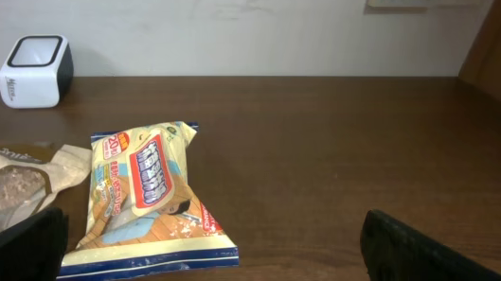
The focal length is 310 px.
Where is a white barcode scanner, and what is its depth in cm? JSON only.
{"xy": [36, 74], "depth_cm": 48.0}
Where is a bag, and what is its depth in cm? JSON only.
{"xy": [153, 231], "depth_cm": 23.4}
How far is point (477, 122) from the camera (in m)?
0.500
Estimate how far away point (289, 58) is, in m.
0.640
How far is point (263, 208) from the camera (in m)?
0.327
